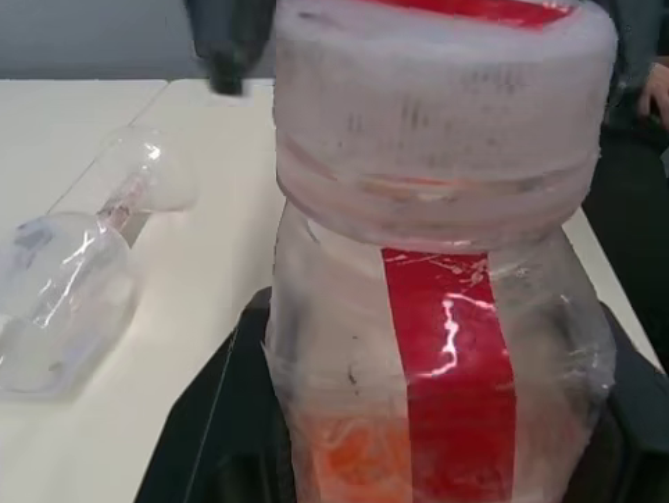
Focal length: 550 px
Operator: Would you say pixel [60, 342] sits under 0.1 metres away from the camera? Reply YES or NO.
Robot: NO
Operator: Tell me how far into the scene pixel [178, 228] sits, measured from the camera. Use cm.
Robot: I'd say 38.2 centimetres.
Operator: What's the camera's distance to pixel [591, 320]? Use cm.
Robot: Estimated at 6.2 centimetres.
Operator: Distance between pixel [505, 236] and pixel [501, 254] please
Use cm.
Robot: Estimated: 0.2 centimetres.
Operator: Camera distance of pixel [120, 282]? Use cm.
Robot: Close to 33.4 centimetres.
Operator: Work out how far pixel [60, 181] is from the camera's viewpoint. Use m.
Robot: 0.441 metres, roughly.
